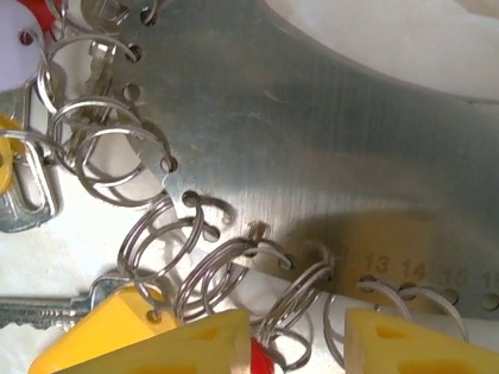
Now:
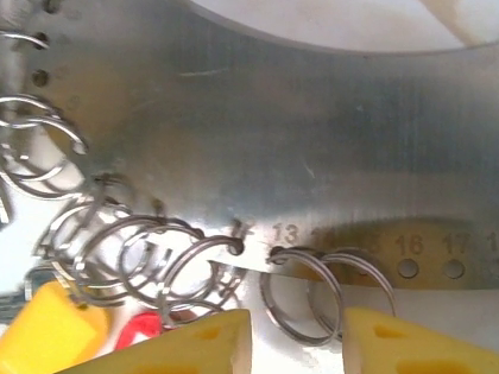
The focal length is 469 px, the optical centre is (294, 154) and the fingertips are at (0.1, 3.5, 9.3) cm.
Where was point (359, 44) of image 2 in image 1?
[461, 66]
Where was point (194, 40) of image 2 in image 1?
[299, 70]
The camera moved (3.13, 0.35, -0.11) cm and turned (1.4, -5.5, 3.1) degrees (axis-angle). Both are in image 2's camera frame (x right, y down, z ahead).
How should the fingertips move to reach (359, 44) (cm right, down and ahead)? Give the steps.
Match in image 1: (461, 66)
Lens distortion: small
Corrected for the turn = (461, 66) rotated by (-1.4, 5.5, -3.1) degrees = (508, 64)
Disparity in x = 508 - 359 = 149 px
Pixels from centre = 508 - 294 = 214 px
Depth = (focal length × move right - pixels from centre × move ahead) / disparity = (469 × 3.13 - 214 × (-0.11)) / 149 = (1467.97 - (-23.54)) / 149 = 1491.51 / 149 = 10.0 cm
Right of the camera = (x - centre x) × depth / focal length = (359 - 294) × 10.0 / 469 = 1.4 cm
Down from the camera = (y - centre y) × depth / focal length = (44 - 154) × 10.0 / 469 = -2.3 cm
From the fingertips = (right, down, depth) - fingertips = (1.4, -2.3, 10.0) - (0.1, 3.5, 9.3) = (1.3, -5.8, 0.7) cm
Is that point where the fingertips would close? no
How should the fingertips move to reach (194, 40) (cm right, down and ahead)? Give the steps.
Match in image 1: (299, 70)
Lens distortion: small
Corrected for the turn = (299, 70) rotated by (-1.4, 5.5, -3.1) degrees = (340, 80)
Disparity in x = 340 - 194 = 146 px
Pixels from centre = 340 - 294 = 46 px
Depth = (focal length × move right - pixels from centre × move ahead) / disparity = (469 × 3.13 - 46 × (-0.11)) / 146 = (1467.97 - (-5.06)) / 146 = 1473.03 / 146 = 10.1 cm
Right of the camera = (x - centre x) × depth / focal length = (194 - 294) × 10.1 / 469 = -2.2 cm
Down from the camera = (y - centre y) × depth / focal length = (40 - 154) × 10.1 / 469 = -2.5 cm
From the fingertips = (right, down, depth) - fingertips = (-2.2, -2.5, 10.1) - (0.1, 3.5, 9.3) = (-2.3, -6.0, 0.8) cm
Is that point where the fingertips would close? no
